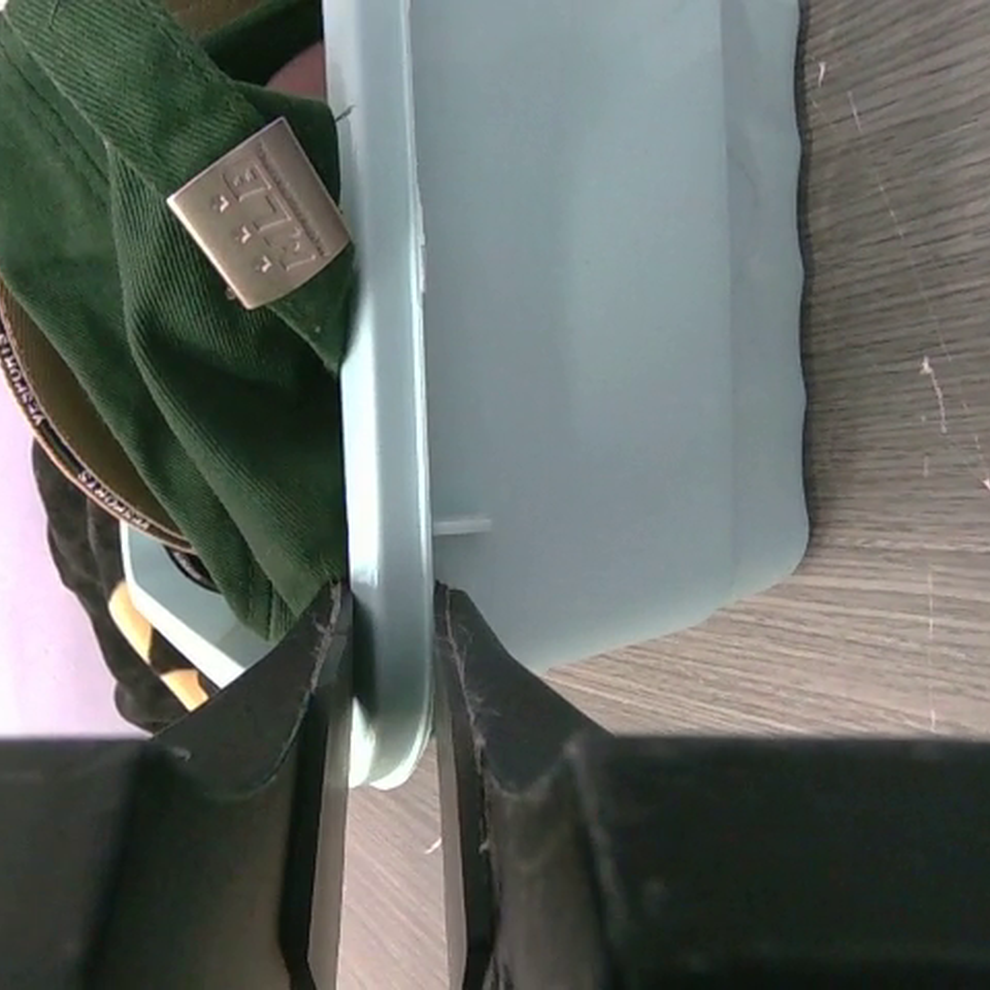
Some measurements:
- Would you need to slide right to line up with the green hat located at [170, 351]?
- no
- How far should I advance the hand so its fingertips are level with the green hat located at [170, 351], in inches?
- 0.8 in
